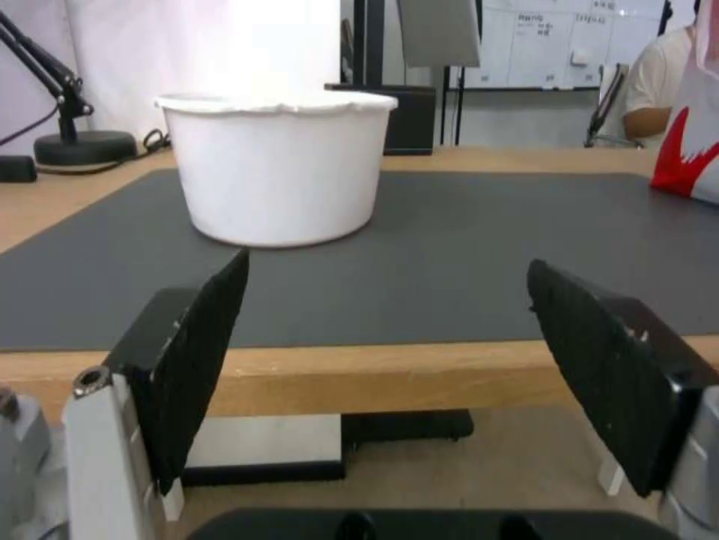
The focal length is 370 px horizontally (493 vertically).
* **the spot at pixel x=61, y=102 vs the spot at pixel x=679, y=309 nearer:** the spot at pixel x=679, y=309
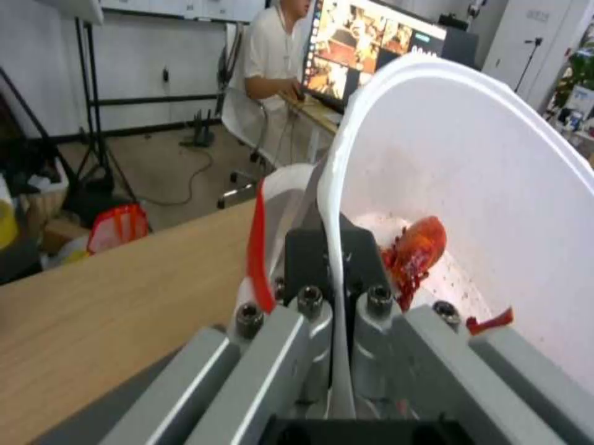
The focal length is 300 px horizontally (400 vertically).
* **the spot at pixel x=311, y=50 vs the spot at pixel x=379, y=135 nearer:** the spot at pixel x=379, y=135
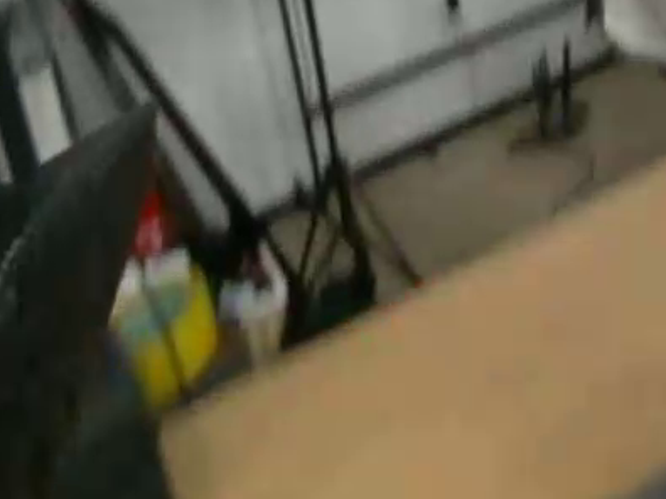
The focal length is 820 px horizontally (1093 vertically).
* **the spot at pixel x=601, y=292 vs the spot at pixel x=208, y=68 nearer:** the spot at pixel x=601, y=292
